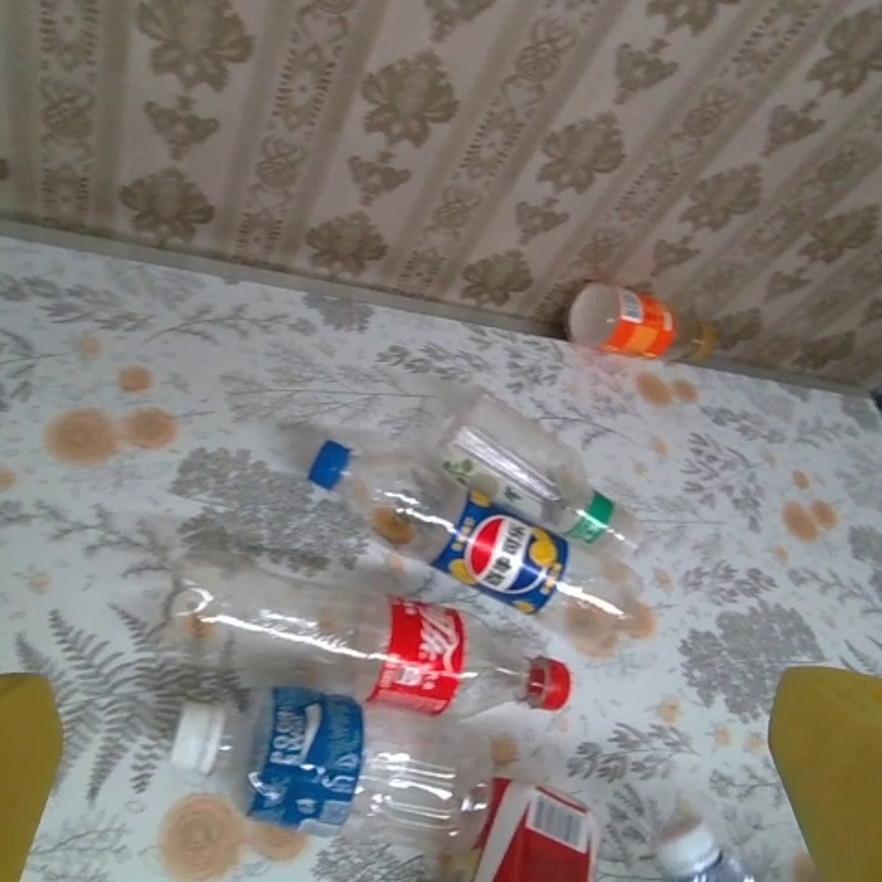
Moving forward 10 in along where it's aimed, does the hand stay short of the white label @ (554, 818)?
no

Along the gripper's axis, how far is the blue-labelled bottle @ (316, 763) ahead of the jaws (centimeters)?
It's 16.7 cm.

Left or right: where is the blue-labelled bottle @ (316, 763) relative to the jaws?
left

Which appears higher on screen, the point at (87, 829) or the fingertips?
The fingertips are higher in the 2D image.

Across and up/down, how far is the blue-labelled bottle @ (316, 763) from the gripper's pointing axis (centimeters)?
Go 4.1 cm left and 21.1 cm down.

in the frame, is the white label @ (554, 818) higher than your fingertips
No.

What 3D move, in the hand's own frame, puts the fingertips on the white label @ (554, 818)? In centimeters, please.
Go 7.6 cm right, 25.9 cm down and 17.3 cm forward.

